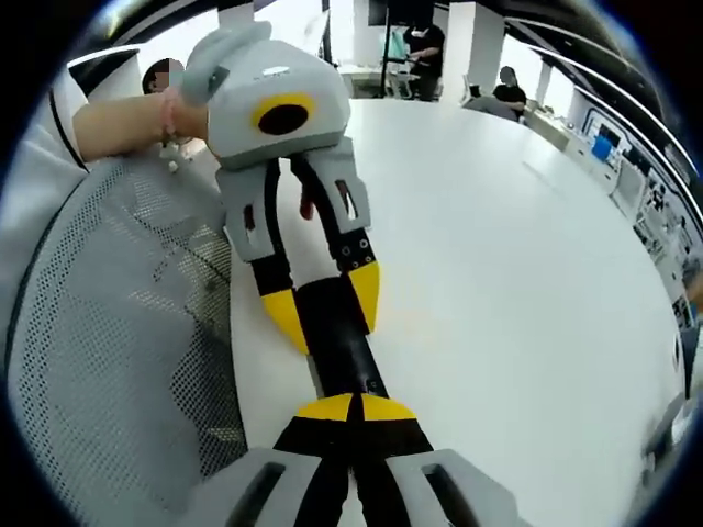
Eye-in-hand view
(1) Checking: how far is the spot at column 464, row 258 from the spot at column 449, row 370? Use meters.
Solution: 0.108 meters
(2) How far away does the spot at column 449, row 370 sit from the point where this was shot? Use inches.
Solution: 5.7 inches
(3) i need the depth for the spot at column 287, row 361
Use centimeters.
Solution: 15.0 centimeters
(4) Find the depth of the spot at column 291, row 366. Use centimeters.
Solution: 14.8 centimeters
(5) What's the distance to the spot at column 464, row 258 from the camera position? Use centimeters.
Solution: 20.2 centimeters
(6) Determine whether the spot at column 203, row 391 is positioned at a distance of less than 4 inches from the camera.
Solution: no
